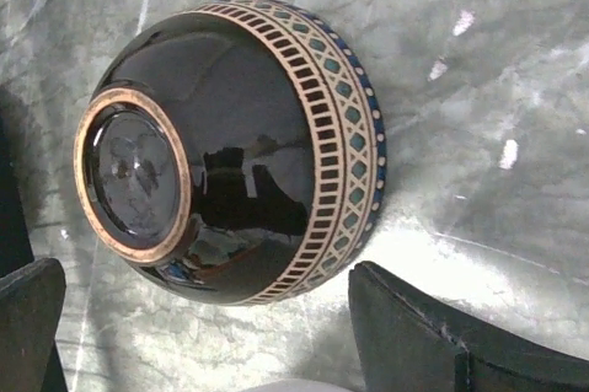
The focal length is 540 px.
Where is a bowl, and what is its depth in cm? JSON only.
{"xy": [229, 156], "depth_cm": 14.7}
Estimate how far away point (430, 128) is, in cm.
16.0
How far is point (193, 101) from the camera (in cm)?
14.8
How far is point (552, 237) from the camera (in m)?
0.145
